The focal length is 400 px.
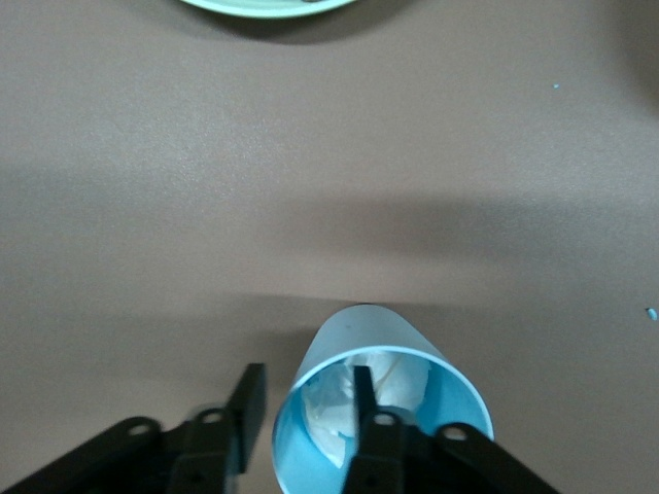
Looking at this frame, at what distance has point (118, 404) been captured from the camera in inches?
8.86

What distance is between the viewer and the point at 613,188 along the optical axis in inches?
8.08

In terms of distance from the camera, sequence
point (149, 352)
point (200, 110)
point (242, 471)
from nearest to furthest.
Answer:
point (242, 471) < point (200, 110) < point (149, 352)

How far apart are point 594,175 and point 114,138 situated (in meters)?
0.247

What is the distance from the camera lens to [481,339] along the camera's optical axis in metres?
0.218

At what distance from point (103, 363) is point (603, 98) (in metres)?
0.299

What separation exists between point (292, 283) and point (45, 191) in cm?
13.7

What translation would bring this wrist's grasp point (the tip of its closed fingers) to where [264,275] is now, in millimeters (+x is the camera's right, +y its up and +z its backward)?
(-26, 50, -49)

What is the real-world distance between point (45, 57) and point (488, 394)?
0.291 m

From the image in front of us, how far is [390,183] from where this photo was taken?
0.673 ft

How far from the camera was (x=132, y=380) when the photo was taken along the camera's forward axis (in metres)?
0.223

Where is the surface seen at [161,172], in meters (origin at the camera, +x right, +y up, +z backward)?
(-0.088, 0.041, -0.204)

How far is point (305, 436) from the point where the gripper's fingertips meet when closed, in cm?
1.7

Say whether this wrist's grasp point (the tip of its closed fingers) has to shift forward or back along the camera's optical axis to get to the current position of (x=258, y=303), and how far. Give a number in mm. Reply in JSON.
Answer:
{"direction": "forward", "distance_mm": 51}

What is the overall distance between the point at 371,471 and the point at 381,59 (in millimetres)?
180

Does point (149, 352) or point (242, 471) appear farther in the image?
point (149, 352)

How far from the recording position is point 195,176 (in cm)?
20.5

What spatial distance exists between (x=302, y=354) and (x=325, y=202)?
0.276 ft

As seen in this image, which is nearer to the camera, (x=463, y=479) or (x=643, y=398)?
(x=463, y=479)

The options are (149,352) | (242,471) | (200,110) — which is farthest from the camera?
(149,352)

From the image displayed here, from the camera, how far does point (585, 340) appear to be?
218mm

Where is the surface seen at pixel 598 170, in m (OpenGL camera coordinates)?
(0.137, 0.042, -0.204)

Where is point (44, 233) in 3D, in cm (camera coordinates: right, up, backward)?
(-15.2, 1.0, -20.9)

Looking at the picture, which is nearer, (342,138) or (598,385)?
(342,138)

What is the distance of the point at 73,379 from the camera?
22.2 centimetres

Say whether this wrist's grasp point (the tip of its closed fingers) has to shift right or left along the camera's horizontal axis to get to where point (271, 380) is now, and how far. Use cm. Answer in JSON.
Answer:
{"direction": "left", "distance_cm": 2.4}

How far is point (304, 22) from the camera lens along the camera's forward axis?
0.631 ft
